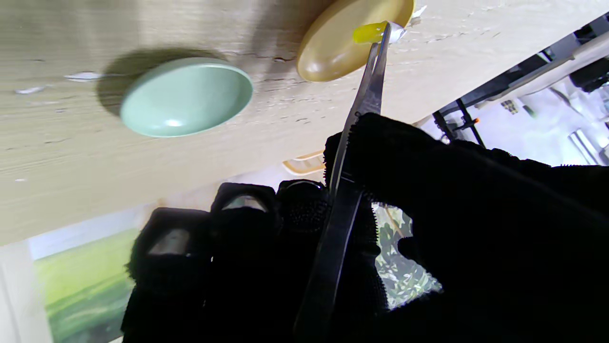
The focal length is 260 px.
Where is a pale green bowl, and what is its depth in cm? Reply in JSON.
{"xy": [193, 92], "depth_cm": 21.1}
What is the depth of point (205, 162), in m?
0.401
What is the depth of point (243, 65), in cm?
21.1
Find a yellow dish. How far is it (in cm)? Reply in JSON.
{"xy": [330, 55], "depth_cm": 23.2}
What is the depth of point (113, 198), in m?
0.391
